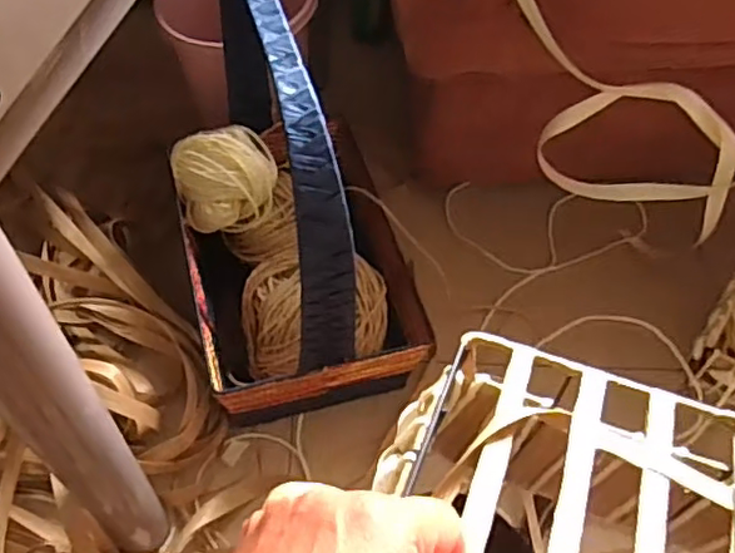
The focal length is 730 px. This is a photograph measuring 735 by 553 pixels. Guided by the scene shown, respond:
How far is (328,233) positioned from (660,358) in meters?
0.536

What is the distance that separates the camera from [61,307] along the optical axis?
96.9 cm

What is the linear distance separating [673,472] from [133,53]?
3.749 feet

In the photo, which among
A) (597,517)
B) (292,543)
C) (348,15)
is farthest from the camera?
(348,15)

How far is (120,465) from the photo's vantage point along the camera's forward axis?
70.3 centimetres

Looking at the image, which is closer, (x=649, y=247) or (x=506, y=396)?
(x=506, y=396)

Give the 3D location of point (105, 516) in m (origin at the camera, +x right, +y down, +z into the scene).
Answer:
(-0.293, 0.268, 0.791)

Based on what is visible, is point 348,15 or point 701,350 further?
point 348,15

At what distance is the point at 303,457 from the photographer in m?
0.945

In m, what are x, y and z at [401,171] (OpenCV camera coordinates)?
(0.055, -0.180, 1.261)

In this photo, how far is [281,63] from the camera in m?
0.675

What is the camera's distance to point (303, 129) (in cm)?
64.1

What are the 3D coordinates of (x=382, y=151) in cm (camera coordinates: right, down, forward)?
(2.4, -22.1, 129.9)

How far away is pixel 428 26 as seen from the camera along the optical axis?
0.882 meters

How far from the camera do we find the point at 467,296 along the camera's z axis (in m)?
1.093

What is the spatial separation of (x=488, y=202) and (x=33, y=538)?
0.837 meters

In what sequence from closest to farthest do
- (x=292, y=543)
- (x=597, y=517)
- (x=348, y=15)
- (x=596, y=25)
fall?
1. (x=292, y=543)
2. (x=596, y=25)
3. (x=597, y=517)
4. (x=348, y=15)

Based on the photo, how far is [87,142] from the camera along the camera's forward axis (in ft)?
4.108

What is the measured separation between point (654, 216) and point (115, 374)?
850mm

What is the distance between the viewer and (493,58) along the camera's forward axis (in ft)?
2.904

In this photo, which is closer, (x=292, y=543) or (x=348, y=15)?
(x=292, y=543)

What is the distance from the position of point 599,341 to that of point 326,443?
37.9 centimetres

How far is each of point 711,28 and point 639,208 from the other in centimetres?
44.2
